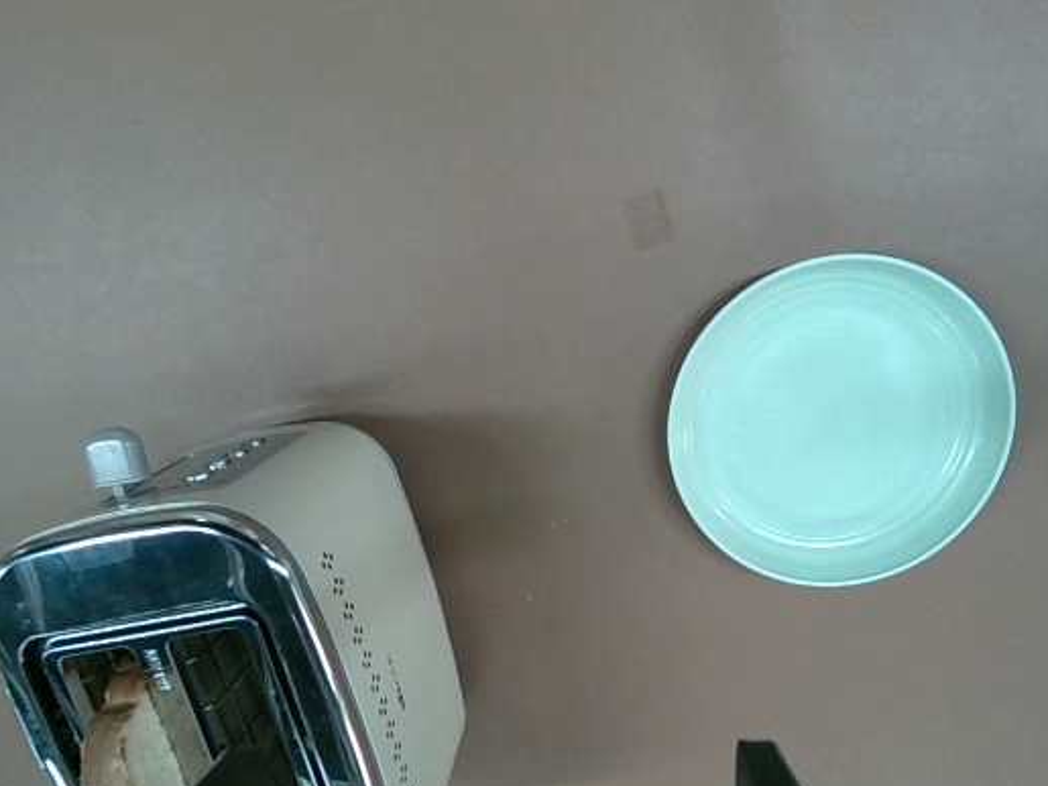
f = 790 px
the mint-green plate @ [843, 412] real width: 200 millimetres.
